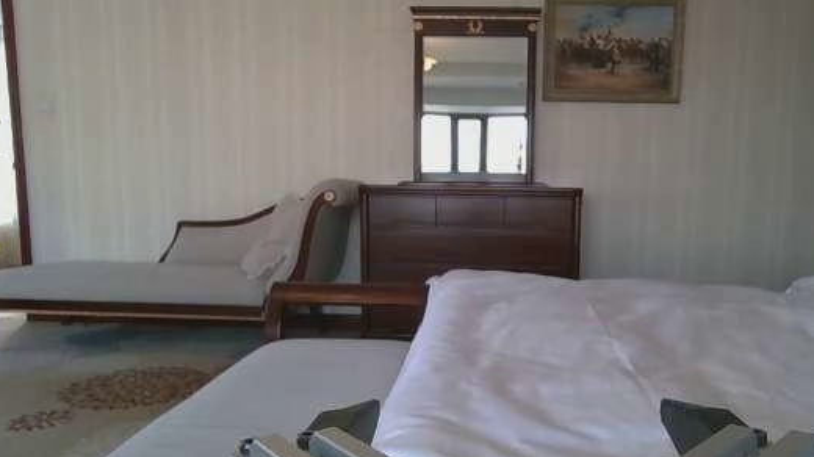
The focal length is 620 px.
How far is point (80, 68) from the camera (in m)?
3.61
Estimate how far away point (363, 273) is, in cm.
327.2
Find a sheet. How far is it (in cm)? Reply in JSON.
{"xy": [528, 368], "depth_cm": 85.0}
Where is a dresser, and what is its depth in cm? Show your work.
Pixel: (420, 230)
Endpoints: (362, 234), (580, 228)
Apparent span = sqrt((580 - 362)^2 + (234 - 228)^2) = 218 px
True span: about 113.7 cm
Distance = focal length * true span / apparent span = 620 * 113.7 / 218 = 323.4 cm
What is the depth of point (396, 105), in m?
3.62
